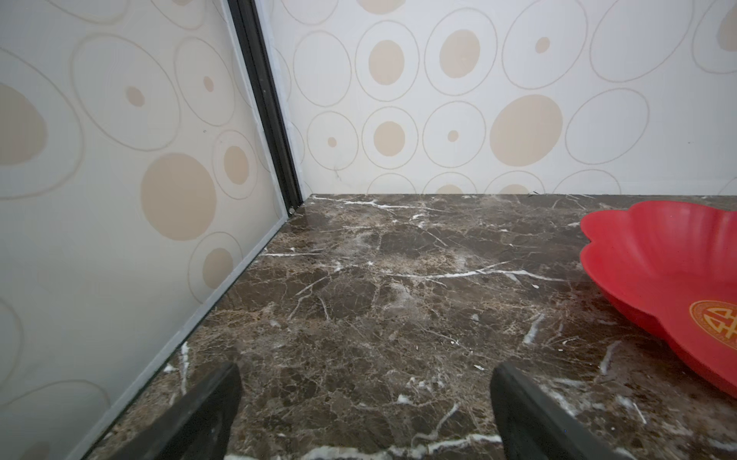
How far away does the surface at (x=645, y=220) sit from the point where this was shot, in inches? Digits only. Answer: 11.5
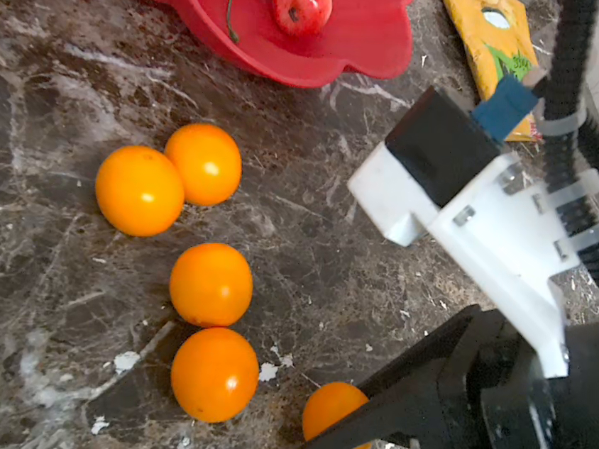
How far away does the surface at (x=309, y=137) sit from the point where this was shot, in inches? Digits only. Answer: 11.4
